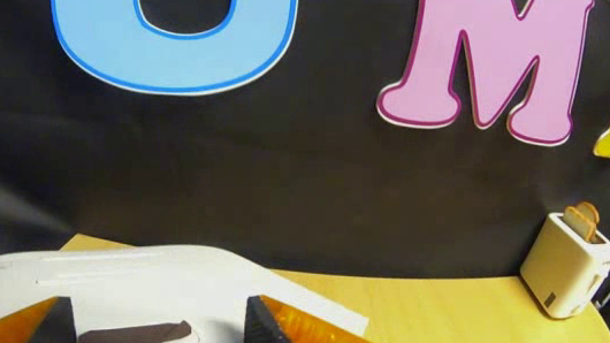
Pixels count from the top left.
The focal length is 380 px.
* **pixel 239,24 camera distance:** 36.9 cm
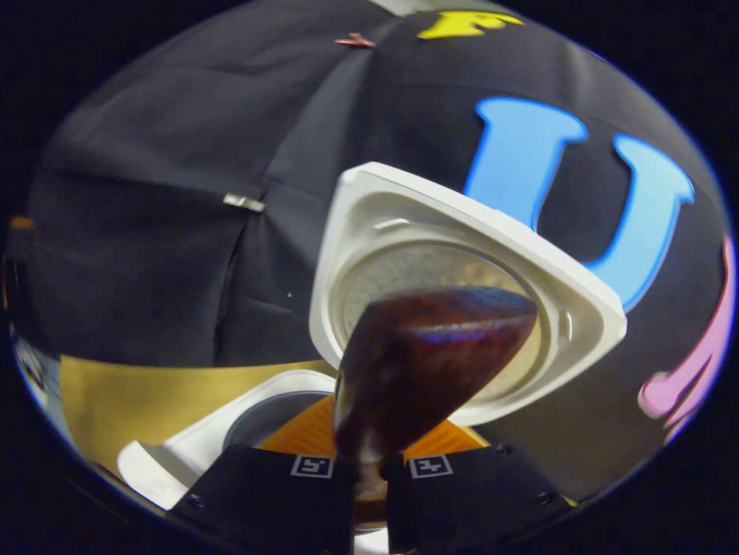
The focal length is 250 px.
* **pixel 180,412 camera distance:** 21.4 cm
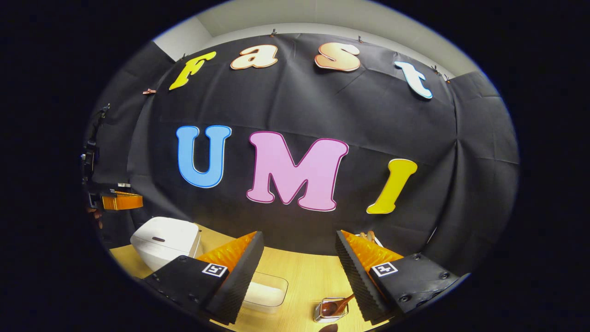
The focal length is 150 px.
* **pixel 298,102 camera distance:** 50.9 cm
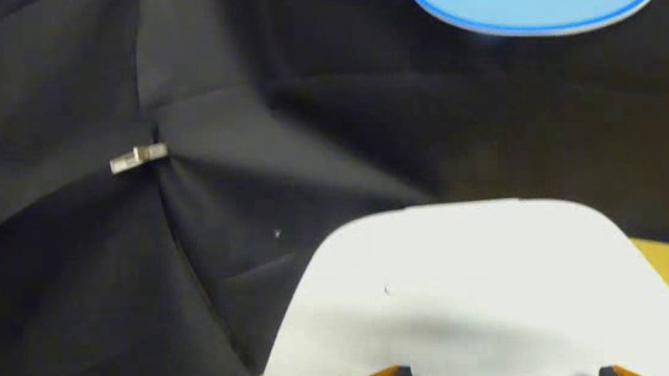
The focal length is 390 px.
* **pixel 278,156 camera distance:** 70.4 cm
